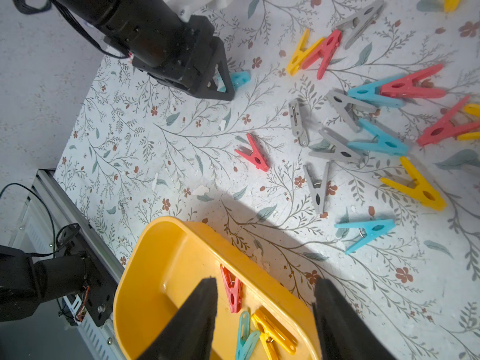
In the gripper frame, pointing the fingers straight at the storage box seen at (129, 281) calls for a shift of 17.6 centimeters to the left and 14.0 centimeters down.
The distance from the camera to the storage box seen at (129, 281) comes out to 26.0 centimeters.
